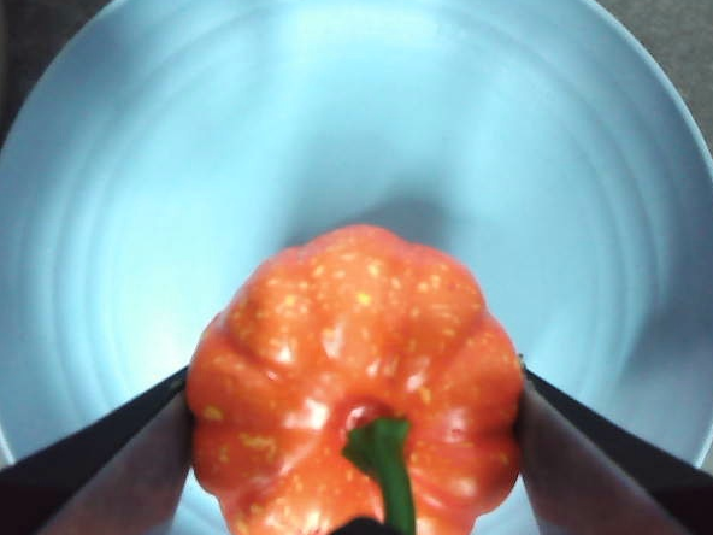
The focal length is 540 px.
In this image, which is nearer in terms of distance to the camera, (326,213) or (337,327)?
(337,327)

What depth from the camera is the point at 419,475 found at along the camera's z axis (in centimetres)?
10.3

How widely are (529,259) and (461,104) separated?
0.051m

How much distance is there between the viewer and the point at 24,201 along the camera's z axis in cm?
15.1

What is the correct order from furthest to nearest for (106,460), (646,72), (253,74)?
1. (253,74)
2. (646,72)
3. (106,460)

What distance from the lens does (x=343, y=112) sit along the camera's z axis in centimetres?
16.4

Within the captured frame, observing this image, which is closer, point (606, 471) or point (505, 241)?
point (606, 471)

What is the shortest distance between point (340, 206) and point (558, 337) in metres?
0.078

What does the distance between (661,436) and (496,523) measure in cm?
5.4

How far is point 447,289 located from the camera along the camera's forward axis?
11.2cm

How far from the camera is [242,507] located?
102 millimetres

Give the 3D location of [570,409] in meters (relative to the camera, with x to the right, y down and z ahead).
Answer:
(0.042, 0.028, 0.107)

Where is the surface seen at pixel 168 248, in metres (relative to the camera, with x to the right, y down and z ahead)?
(-0.058, -0.006, 0.167)

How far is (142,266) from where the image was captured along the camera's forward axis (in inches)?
6.59

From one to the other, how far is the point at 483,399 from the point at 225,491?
53mm

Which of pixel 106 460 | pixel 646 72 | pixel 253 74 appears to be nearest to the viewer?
pixel 106 460

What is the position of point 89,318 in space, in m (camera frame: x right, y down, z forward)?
(-0.081, 0.016, 0.166)

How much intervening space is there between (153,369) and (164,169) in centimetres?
6.2

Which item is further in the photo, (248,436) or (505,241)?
(505,241)

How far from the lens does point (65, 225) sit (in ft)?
0.523

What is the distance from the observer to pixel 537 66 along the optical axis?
6.03 inches

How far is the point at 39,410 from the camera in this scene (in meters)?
0.158

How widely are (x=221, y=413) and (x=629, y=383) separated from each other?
120mm
